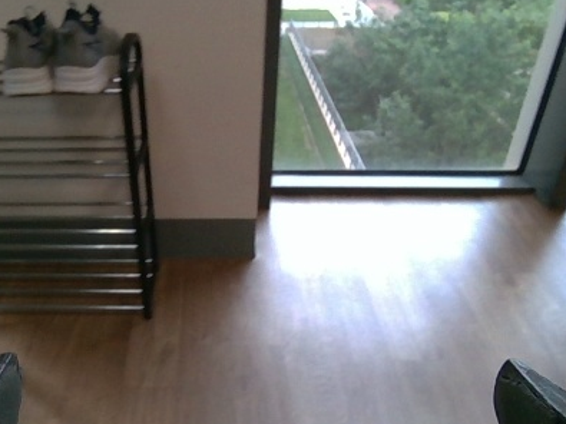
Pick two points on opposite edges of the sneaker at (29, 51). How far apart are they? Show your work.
Physical size ≈ 7.5 cm
Edge pixels: (6, 51), (52, 51)
Size in the image = 52 - 6 = 46 px
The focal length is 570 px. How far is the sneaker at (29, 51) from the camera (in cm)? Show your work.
Depth = focal length × physical size / size in the image = 570 × 7.5 / 46 = 92.9 cm
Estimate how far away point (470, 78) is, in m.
1.497
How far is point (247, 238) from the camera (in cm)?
137.0
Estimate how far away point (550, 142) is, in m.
1.504
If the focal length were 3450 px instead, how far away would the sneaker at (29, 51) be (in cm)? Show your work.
Depth = focal length × physical size / size in the image = 3450 × 7.5 / 46 = 562.5 cm
